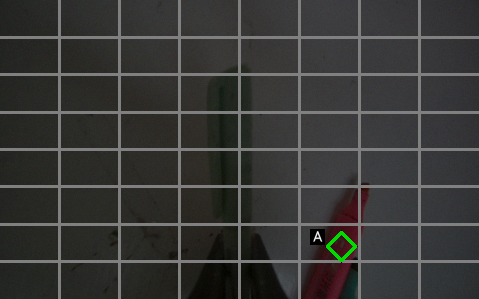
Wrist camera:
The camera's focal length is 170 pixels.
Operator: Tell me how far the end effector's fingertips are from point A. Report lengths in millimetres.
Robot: 65
